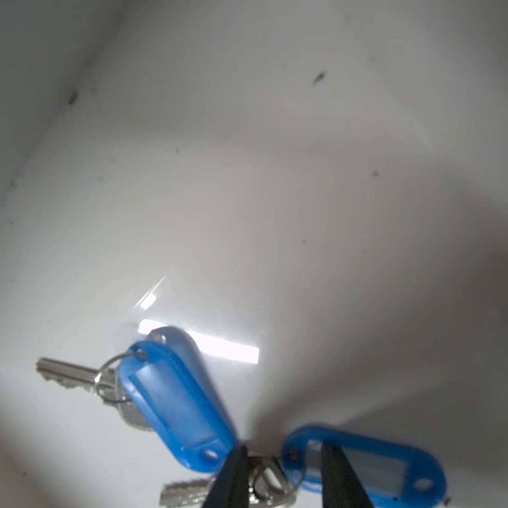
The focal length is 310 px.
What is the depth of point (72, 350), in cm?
10.5
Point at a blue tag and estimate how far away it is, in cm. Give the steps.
Position in the image: (401, 476)
Opposite edges: (282, 449), (446, 490)
Size in the image = sqrt((446 - 282)^2 + (490 - 449)^2) = 169 px
Actual size: about 4.9 cm
Depth = focal length * actual size / size in the image = 310 * 4.9 / 169 = 9.0 cm
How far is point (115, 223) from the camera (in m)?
0.089
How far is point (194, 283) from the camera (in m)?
0.089
